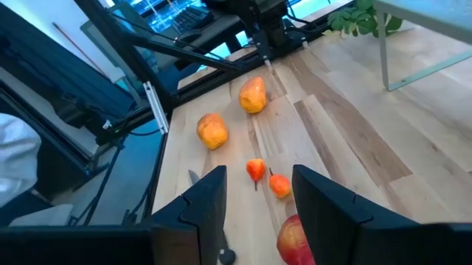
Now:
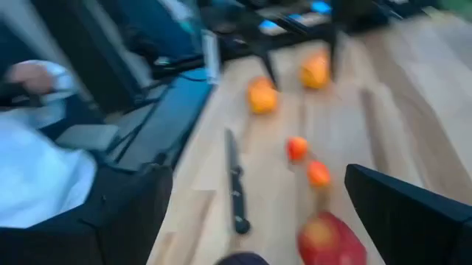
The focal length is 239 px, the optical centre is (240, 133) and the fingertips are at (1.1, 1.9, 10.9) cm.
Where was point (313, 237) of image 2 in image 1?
[290, 238]
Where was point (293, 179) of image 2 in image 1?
[262, 197]
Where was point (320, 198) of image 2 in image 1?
[288, 205]
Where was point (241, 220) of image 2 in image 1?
[224, 252]
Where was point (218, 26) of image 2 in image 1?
[153, 79]
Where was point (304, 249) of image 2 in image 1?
[286, 255]
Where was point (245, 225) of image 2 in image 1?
[231, 256]
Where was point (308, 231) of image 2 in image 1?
[284, 236]
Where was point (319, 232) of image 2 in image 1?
[295, 231]
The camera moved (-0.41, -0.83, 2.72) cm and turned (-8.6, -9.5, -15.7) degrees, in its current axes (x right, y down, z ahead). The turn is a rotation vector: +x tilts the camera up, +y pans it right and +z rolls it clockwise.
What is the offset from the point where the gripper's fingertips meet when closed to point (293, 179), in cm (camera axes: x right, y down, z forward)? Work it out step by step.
Match in image 1: (262, 197)
Lens distortion: small
With the camera's turn undone = (262, 197) rotated by (8.6, 9.5, 15.7) degrees = (288, 170)
Parallax in y = 170 − 179 = -9 px, too small to triangulate
Estimated depth ≈ 33.2 cm
Right of the camera = (x − centre x) × depth / focal length = (293 − 240) × 33.2 / 239 = 7.4 cm
Down from the camera = (y − centre y) × depth / focal length = (179 − 133) × 33.2 / 239 = 6.4 cm
From the fingertips = (right, down, depth) − fingertips = (7.4, 6.4, 33.2) − (1.1, 1.9, 10.9) = (6.3, 4.5, 22.3) cm
Between the fingers? no
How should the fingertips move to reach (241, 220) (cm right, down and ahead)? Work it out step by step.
Match in image 1: (224, 252)
Lens distortion: small
With the camera's turn undone = (224, 252) rotated by (8.6, 9.5, 15.7) degrees = (238, 207)
Parallax in y = 207 − 220 = -13 px
Pixels from centre = 207 − 133 = 74 px
Depth = (focal length × move down − pixels from centre × move ahead) / parallax = (239 × (-0.83) − 74 × 2.72) / (-13) = (-198.37 − 201.28) / (-13) = -399.65 / (-13) = 30.7 cm
Right of the camera = (x − centre x) × depth / focal length = (241 − 240) × 30.7 / 239 = 0.1 cm
Down from the camera = (y − centre y) × depth / focal length = (220 − 133) × 30.7 / 239 = 11.2 cm
From the fingertips = (right, down, depth) − fingertips = (0.1, 11.2, 30.7) − (1.1, 1.9, 10.9) = (-1.0, 9.3, 19.8) cm
Between the fingers? no
